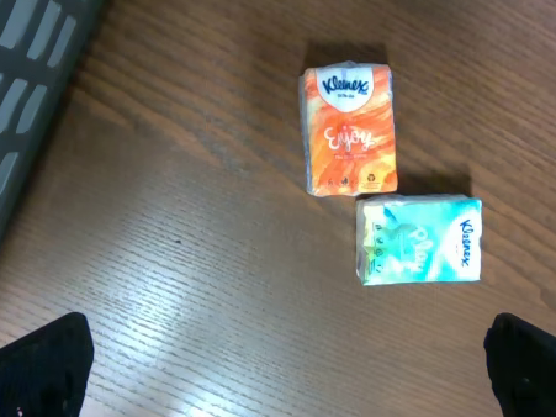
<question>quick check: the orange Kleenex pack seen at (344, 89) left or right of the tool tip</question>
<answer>right</answer>
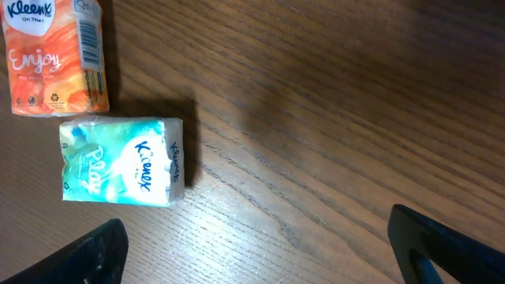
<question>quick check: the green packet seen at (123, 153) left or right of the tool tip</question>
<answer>left</answer>
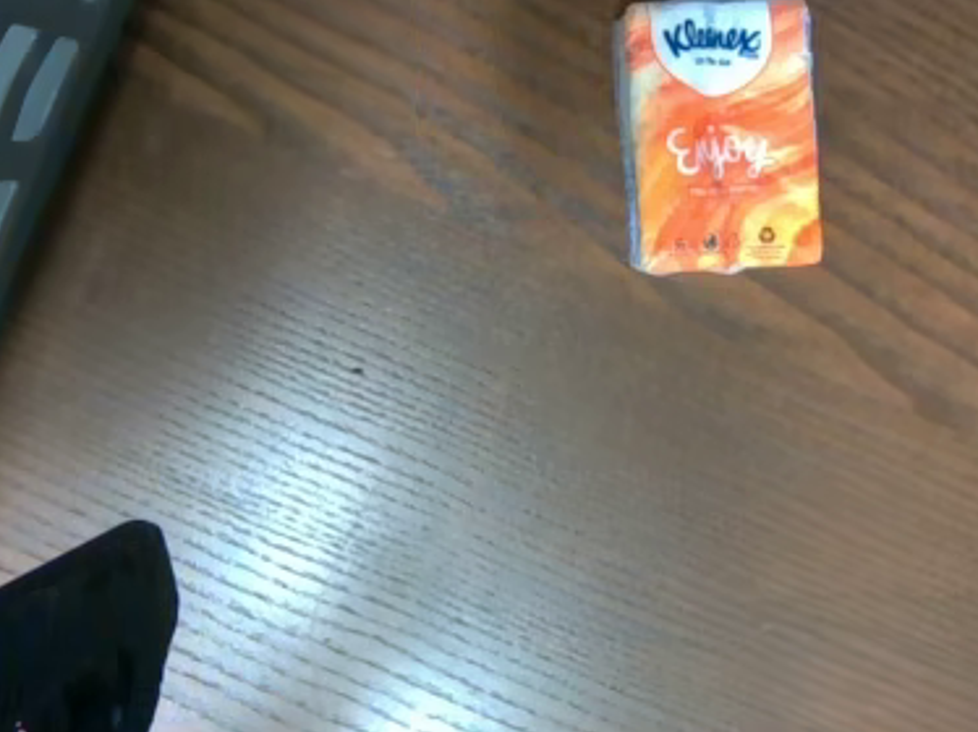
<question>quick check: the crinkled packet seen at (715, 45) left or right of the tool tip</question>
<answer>right</answer>
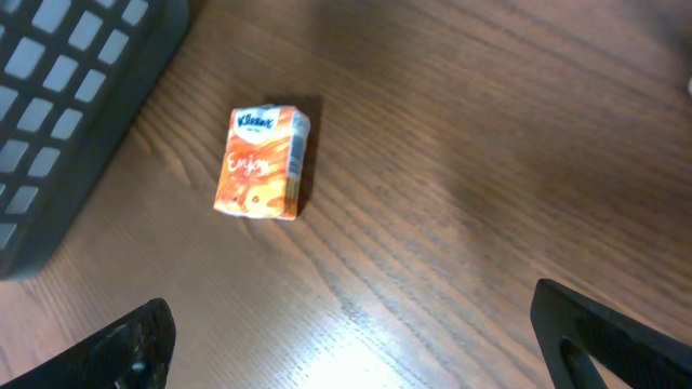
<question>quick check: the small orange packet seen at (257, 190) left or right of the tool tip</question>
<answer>left</answer>
